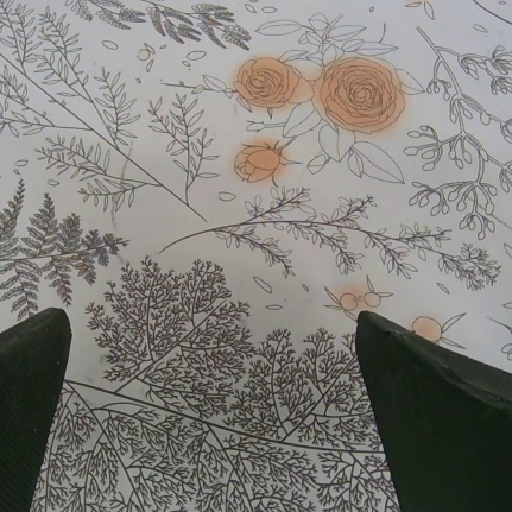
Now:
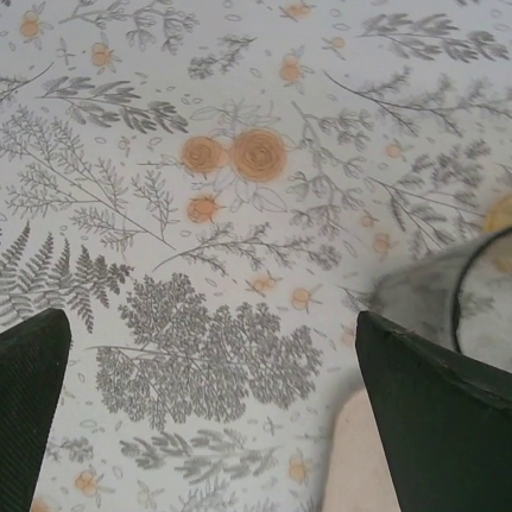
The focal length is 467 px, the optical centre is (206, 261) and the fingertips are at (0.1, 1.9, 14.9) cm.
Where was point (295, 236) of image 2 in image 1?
[417, 225]
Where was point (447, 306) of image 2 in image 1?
out of view
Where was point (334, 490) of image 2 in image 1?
out of view
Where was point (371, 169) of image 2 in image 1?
out of view
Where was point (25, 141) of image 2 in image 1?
out of view
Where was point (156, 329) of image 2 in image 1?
[149, 357]
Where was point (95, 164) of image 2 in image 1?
[95, 76]
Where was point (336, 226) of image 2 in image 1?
[490, 217]
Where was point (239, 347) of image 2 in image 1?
[304, 413]
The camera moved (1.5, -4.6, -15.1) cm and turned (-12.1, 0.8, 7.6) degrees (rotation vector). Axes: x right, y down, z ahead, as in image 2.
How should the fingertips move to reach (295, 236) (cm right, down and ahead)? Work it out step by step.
Match in image 1: (417, 225)
Lens distortion: small
Without the rotation = (417, 225) rotated by (12.1, -0.8, -7.6) degrees = (405, 95)
Disparity in y = 95 − 236 = -141 px
Pixels from centre = 95 − 261 = -166 px
Depth = (focal length × move down − pixels from centre × move ahead) / disparity = (467 × (-4.6) − (-166) × (-15.1)) / (-141) = (-2148.2 − 2506.6) / (-141) = -4654.8 / (-141) = 33.0 cm
Right of the camera = (x − centre x) × depth / focal length = (295 − 206) × 33.0 / 467 = 6.3 cm
Down from the camera = (y − centre y) × depth / focal length = (236 − 261) × 33.0 / 467 = -1.8 cm
Offset = (right, down, depth) − fingertips = (6.3, -1.8, 33.0) − (0.1, 1.9, 14.9) = (6.2, -3.7, 18.1) cm
Between the fingers? no
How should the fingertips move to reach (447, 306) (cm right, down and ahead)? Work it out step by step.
Match in image 1: out of view, so can't triangulate
Estimated depth ≈ 19.0 cm
Right of the camera = (x − centre x) × depth / focal length = (447 − 206) × 19.0 / 467 = 9.8 cm
Down from the camera = (y − centre y) × depth / focal length = (306 − 261) × 19.0 / 467 = 1.8 cm
Offset = (right, down, depth) − fingertips = (9.8, 1.8, 19.0) − (0.1, 1.9, 14.9) = (9.7, -0.1, 4.1) cm
Between the fingers? no
